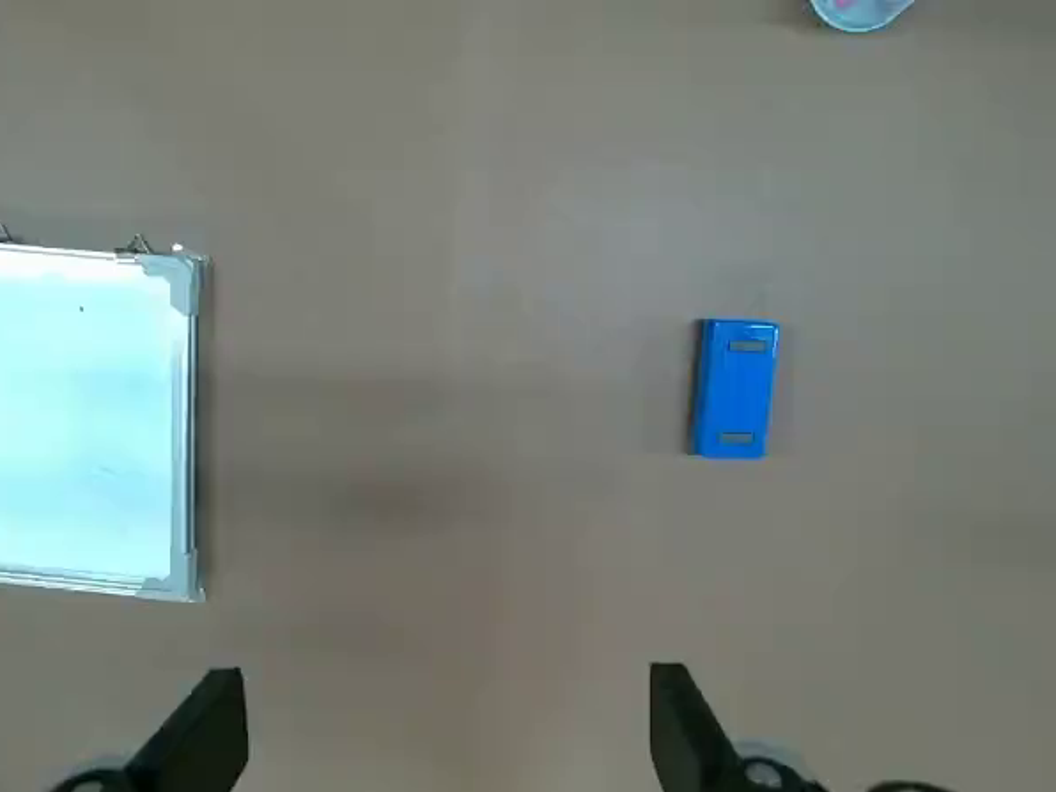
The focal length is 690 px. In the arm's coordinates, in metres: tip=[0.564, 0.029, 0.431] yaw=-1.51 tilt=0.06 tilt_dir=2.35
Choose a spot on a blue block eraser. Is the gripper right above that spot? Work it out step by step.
Blue block eraser: pixel (739, 346)
Spot straight below the gripper: (505, 415)
Error right in the picture ≈ 0.180 m
Error up in the picture ≈ 0.057 m
Picture right, in the arm's axes = (cos(yaw), sin(yaw)) = (cos(-1.51), sin(-1.51)) = (0.061, -0.998)
Picture up, in the arm's axes = (-sin(yaw), cos(yaw)) = (0.998, 0.061)
Move = error right × picture right + error up × picture up = 0.180 × (0.061, -0.998) + 0.057 × (0.998, 0.061) = (0.068, -0.176) m
Goal = tip + move = (0.564, 0.029) + (0.068, -0.176) = (0.632, -0.147) m
Distance to move = √(0.068² + (-0.176)²) = 0.189 m
Lined up (within 0.02 m)? 0.189 ≥ 0.02, so no
